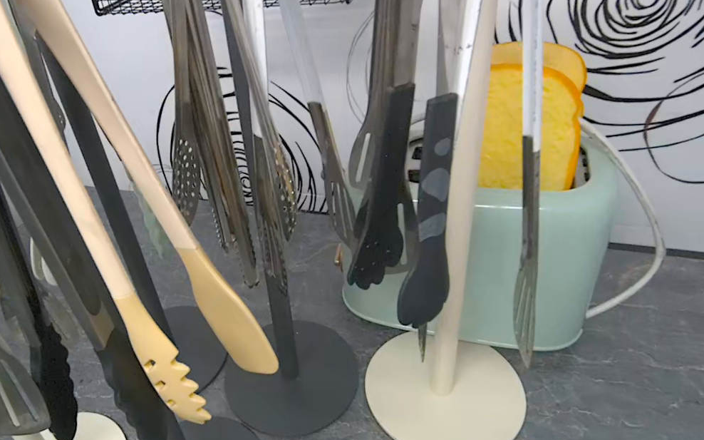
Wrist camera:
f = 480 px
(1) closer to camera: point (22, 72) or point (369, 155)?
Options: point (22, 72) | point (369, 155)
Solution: point (22, 72)
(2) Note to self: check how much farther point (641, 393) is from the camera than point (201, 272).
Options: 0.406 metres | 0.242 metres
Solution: 0.242 metres
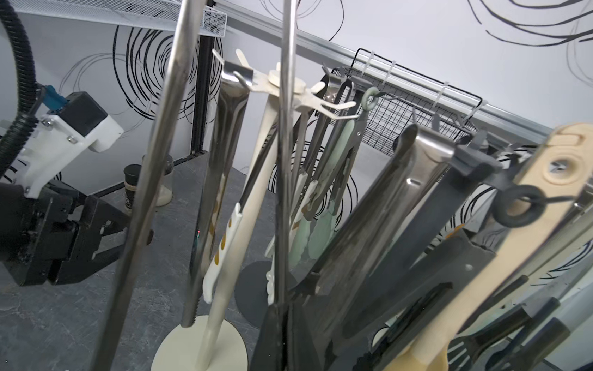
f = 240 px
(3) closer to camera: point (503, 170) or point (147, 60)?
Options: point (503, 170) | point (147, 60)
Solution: point (503, 170)
